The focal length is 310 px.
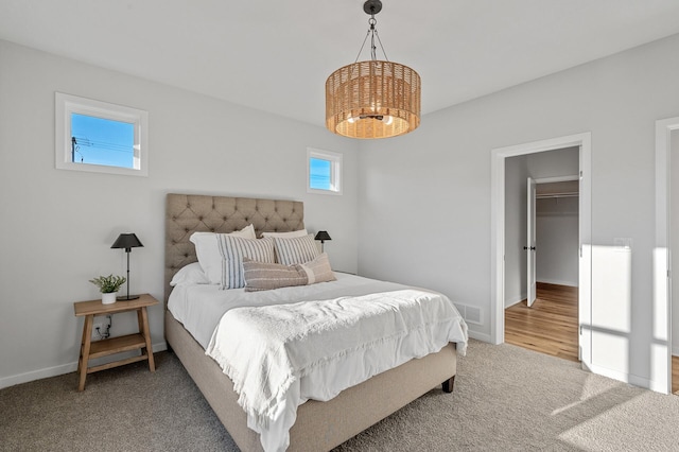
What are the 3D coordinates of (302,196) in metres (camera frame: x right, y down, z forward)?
(-0.50, -0.39, 4.21)

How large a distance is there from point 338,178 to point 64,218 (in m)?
3.13

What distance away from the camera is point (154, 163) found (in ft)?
10.0

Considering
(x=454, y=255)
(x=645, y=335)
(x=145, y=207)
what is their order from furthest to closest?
(x=454, y=255)
(x=145, y=207)
(x=645, y=335)

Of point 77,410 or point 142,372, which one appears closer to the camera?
point 77,410

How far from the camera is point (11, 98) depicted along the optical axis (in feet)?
7.93

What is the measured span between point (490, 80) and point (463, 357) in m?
2.69

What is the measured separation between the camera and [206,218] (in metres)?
3.27

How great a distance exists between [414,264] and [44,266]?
3735 mm

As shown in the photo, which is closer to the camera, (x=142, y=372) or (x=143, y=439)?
(x=143, y=439)

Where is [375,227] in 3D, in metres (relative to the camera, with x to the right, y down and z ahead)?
(0.52, 0.02, 4.59)

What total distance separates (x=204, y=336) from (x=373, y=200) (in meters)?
3.14

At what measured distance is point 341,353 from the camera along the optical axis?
1.59 m

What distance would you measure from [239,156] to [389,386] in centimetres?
290

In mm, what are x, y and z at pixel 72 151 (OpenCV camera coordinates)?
(-2332, -654, 2717)

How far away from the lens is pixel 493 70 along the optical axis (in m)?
2.83

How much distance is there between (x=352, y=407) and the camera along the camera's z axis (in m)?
1.69

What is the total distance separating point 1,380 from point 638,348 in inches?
195

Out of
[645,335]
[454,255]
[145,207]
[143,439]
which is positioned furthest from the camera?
[454,255]

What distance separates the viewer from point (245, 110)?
367cm

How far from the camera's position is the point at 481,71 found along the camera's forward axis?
285 centimetres

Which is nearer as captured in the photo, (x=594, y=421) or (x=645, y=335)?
(x=594, y=421)

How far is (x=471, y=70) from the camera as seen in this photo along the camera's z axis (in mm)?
2832
